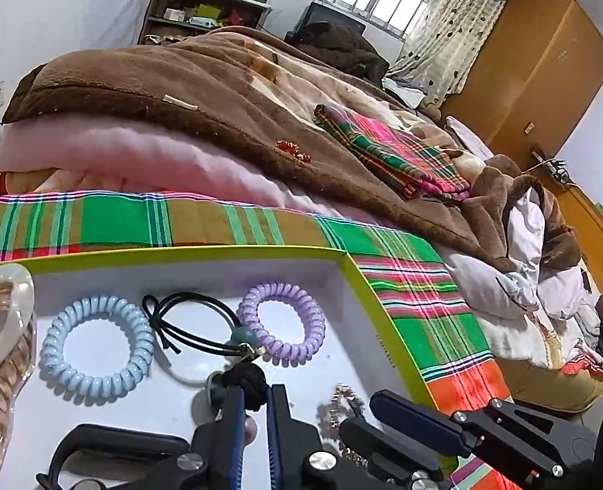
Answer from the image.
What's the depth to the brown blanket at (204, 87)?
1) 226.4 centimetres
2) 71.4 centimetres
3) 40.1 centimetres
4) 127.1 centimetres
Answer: 3
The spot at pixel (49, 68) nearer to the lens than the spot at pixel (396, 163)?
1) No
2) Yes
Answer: 2
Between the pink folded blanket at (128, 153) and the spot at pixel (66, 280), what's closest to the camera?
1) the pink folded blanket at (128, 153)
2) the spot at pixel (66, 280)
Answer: 2
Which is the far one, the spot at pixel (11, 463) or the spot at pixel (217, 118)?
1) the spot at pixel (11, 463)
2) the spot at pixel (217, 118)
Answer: 2
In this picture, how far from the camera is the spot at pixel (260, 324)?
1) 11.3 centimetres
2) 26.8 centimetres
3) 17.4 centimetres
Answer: 3
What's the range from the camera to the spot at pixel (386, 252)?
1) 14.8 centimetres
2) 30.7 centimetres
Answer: 2
